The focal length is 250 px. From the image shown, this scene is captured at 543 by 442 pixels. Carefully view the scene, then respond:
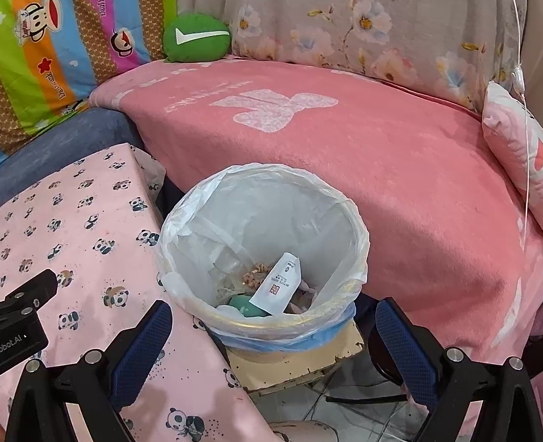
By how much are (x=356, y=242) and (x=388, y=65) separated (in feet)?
2.61

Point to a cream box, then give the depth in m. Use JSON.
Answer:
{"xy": [297, 362], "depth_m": 0.417}

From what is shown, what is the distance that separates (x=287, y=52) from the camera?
3.090 feet

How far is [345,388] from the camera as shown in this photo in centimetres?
76.2

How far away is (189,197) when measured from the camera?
1.087 feet

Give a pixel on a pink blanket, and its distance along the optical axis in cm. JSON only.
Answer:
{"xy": [354, 153], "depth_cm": 39.1}

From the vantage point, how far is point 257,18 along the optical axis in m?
0.87

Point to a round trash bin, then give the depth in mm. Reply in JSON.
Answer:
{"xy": [208, 211], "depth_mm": 358}

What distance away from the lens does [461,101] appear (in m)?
0.61

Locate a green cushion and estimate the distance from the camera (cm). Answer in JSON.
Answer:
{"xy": [196, 37], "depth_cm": 97.4}

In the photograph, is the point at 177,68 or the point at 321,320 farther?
the point at 177,68

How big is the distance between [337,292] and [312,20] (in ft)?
3.29

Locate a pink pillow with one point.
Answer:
[526, 161]

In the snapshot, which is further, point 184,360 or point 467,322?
point 467,322

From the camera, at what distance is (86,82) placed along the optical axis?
0.78 metres

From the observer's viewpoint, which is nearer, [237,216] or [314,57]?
[237,216]

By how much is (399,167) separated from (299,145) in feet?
0.55

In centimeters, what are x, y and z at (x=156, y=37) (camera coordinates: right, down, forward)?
(-57.9, -93.4, 93.6)

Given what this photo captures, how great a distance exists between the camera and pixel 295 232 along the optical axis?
17.11 inches

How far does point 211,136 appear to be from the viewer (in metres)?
0.46

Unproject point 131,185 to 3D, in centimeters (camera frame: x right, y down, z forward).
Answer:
(-24.1, -6.4, 38.8)

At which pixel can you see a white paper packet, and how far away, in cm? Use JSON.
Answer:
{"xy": [279, 286], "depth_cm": 41.7}

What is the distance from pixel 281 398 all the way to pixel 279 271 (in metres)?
0.63
